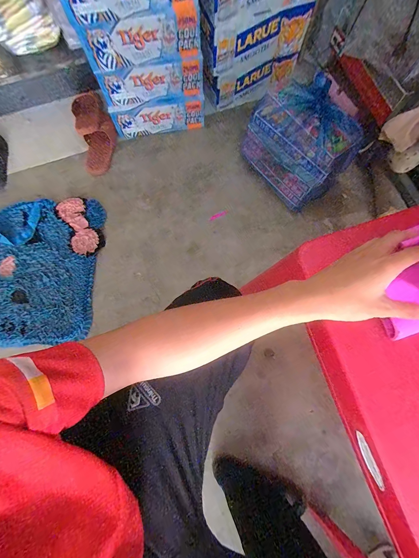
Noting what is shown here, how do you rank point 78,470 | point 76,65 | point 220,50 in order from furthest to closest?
point 76,65 > point 220,50 > point 78,470

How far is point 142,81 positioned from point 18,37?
51.1 cm

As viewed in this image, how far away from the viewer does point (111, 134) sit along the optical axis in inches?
39.31

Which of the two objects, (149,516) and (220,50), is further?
(220,50)

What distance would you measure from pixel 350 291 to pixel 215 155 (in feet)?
2.958

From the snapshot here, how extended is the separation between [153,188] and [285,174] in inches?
20.15

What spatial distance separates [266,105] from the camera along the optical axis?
2.649 feet

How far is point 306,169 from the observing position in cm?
80.1

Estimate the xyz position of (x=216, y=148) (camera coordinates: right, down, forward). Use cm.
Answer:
(3.1, -53.5, 101.1)

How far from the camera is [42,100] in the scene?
3.467 feet

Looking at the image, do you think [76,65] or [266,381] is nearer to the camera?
[266,381]

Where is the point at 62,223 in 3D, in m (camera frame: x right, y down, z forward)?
(-0.543, -0.207, 0.908)

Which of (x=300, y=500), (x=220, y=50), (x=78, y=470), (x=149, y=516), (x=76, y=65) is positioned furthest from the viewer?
(x=76, y=65)

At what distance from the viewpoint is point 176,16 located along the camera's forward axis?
72.0 centimetres

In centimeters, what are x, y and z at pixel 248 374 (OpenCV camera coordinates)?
(12.8, 31.1, 80.1)

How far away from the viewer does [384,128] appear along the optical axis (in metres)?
0.842

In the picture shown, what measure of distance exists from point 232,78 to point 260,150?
0.345 m

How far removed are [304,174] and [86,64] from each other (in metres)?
1.001

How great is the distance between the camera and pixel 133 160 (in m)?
1.038

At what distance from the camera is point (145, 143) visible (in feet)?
3.369

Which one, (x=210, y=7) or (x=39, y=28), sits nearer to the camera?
(x=210, y=7)

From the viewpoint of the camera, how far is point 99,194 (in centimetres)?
105.4

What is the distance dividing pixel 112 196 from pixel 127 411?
94.6 cm
